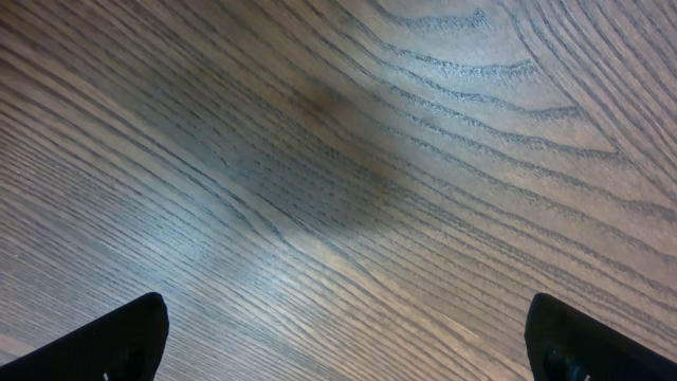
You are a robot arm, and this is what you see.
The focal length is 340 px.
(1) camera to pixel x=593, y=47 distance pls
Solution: 14.1 centimetres
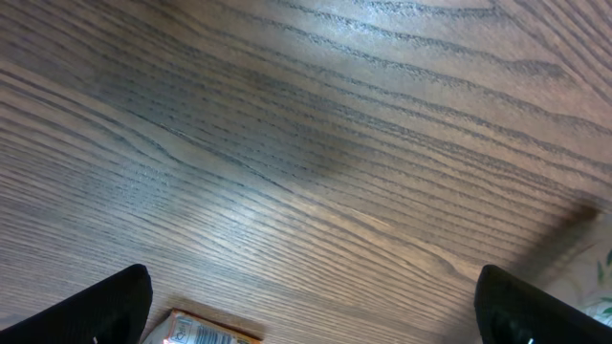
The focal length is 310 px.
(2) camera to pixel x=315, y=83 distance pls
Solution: 14.4 centimetres
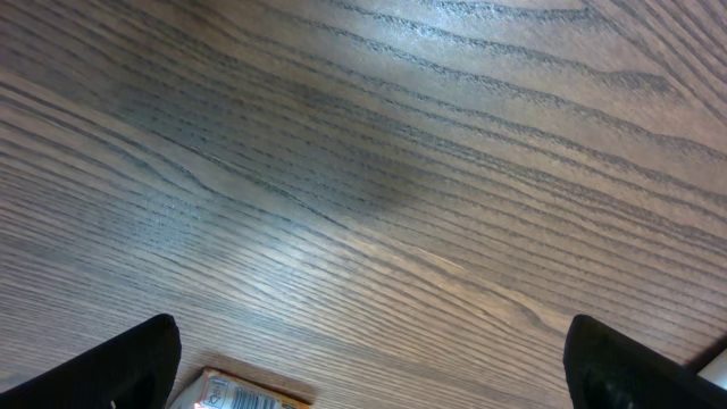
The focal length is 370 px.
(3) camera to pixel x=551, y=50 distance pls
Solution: 14.2 centimetres
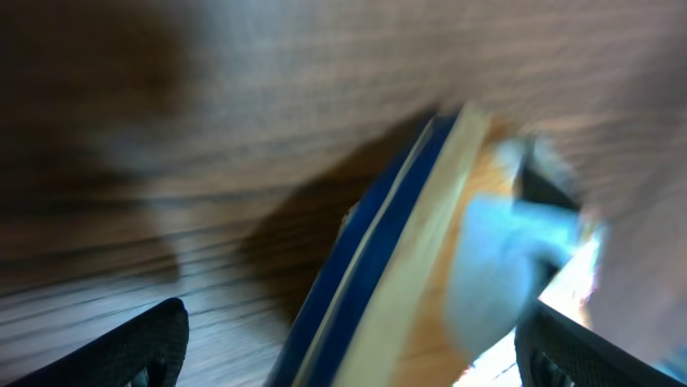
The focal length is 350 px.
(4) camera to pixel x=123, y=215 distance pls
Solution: 8.9 centimetres
